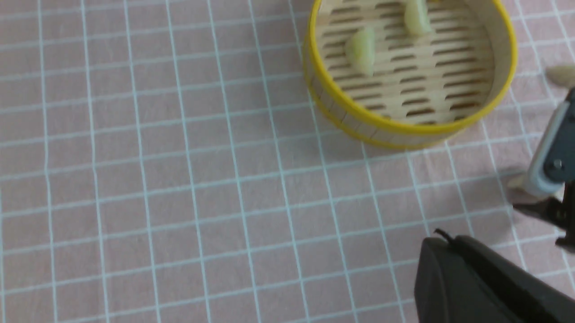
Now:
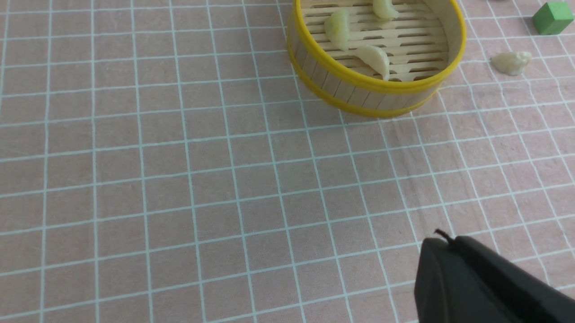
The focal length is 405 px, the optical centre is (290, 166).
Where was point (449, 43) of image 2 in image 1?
[496, 60]
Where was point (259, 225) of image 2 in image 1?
[270, 281]
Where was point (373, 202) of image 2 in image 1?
[397, 249]
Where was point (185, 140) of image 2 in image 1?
[191, 184]
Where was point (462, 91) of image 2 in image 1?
[508, 113]
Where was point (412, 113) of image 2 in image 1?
[447, 142]
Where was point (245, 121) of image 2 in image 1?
[257, 160]
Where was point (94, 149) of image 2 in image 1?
[97, 199]
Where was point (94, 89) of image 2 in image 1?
[93, 131]
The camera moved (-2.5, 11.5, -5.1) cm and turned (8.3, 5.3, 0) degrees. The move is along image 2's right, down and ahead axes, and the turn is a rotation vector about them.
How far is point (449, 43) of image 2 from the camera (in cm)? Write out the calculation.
In image 1: (496, 60)
Lens distortion: small
With the camera's turn undone = (496, 60) rotated by (-8.3, -5.3, 0) degrees = (446, 124)
Disparity in y = 124 - 43 = 81 px
Pixels from centre = 124 - 166 = -42 px
Depth = (focal length · move down - pixels from centre · move ahead) / disparity = (405 · 11.5 - (-42) · (-5.1)) / 81 = (4657.5 - 214.2) / 81 = 4443.3 / 81 = 54.9 cm
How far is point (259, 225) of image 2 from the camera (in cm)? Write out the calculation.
In image 1: (270, 281)
Lens distortion: small
With the camera's turn undone = (270, 281) rotated by (-8.3, -5.3, 0) degrees = (230, 349)
Disparity in y = 349 - 225 = 124 px
Pixels from centre = 349 - 166 = 183 px
Depth = (focal length · move down - pixels from centre · move ahead) / disparity = (405 · 11.5 - 183 · (-5.1)) / 124 = (4657.5 - (-933.3)) / 124 = 5590.8 / 124 = 45.1 cm
